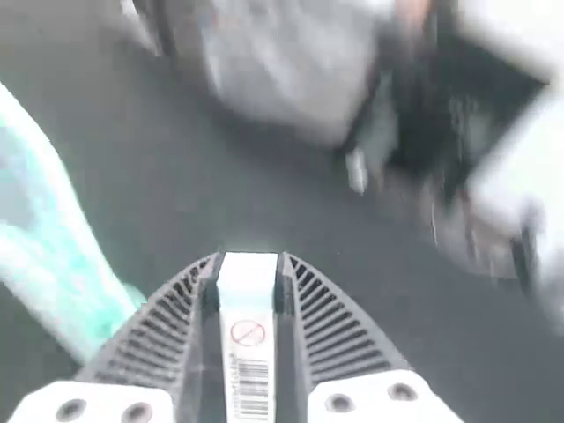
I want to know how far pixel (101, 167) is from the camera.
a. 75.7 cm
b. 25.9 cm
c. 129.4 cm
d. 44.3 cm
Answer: d.
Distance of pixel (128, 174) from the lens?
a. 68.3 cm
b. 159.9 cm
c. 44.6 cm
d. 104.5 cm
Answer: c.
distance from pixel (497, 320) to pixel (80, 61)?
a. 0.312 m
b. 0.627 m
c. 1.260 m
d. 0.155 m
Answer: b.
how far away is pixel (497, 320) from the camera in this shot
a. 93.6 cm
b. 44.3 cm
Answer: b.
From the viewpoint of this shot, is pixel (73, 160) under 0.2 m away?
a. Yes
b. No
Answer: b.
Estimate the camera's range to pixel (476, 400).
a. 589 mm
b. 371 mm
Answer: b.
